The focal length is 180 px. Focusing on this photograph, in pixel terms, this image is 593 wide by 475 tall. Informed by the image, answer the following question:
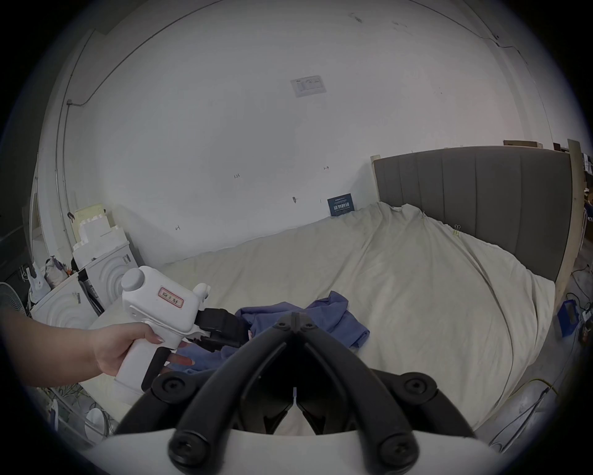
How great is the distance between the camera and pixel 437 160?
45.2 centimetres

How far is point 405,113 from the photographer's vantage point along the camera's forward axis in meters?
0.992

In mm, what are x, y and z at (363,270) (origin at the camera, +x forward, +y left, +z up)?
(476, -192, -95)

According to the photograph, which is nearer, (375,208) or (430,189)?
(430,189)

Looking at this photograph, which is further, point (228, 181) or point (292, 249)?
point (228, 181)

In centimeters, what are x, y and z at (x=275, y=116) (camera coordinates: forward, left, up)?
(100.8, 14.8, 82.6)

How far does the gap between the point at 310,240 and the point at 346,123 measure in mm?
889

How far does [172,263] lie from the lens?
1.181 meters

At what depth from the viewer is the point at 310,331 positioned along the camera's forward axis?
8.2 cm

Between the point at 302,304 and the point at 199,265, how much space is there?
82.0 centimetres

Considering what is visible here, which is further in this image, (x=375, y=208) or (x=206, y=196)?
(x=206, y=196)

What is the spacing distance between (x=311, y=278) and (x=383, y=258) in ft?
0.755

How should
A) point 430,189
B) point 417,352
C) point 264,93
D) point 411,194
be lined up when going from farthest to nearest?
point 264,93, point 411,194, point 430,189, point 417,352

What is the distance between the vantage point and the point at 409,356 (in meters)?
0.214

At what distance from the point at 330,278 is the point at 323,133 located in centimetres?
100.5

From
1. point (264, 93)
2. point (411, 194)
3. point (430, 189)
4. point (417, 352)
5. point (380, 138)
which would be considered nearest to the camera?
point (417, 352)

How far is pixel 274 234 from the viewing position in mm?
1156

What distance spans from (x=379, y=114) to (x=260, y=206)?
3.728 feet

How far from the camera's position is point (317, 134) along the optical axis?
105.8 cm

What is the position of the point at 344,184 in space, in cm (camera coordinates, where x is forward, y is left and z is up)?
(117.0, -33.9, 37.5)

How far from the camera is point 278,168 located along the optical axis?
1.124m

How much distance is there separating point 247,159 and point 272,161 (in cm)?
17.5

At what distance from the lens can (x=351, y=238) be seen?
69.9 cm
